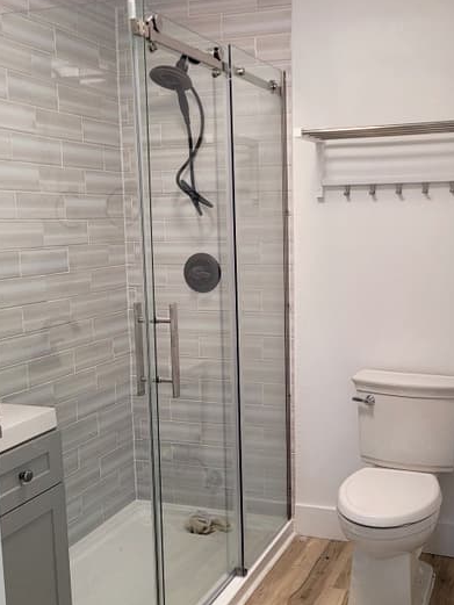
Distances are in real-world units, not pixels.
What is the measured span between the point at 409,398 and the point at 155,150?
4.63 ft

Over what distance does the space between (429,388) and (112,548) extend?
4.70ft

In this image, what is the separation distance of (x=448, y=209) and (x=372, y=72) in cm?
66

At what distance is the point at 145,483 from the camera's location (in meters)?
2.65

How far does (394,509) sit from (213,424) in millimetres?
791

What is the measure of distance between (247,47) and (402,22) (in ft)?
2.22

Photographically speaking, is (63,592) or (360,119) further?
(360,119)

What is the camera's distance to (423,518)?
98.5 inches

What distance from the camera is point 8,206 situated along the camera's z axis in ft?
8.99

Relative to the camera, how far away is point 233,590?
2797 mm

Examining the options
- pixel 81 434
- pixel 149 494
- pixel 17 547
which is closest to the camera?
pixel 17 547

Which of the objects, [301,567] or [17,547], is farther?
[301,567]

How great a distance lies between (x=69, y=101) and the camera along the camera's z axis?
2.95 m

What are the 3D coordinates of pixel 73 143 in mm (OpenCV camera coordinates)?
(-619, -642, 3007)

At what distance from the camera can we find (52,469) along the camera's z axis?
2230mm

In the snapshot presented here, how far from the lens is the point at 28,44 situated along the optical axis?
2.75 meters

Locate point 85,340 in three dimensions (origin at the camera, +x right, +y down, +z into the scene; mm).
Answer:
(-597, 164, 3089)

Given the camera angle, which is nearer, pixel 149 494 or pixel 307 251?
pixel 149 494

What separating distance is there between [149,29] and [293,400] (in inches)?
69.9

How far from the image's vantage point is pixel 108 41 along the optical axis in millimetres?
2813

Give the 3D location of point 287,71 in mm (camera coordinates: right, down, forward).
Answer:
(266, -1008, 3226)

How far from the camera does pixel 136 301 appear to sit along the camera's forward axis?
7.85ft

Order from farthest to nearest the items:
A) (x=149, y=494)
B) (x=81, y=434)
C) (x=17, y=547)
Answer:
(x=81, y=434), (x=149, y=494), (x=17, y=547)
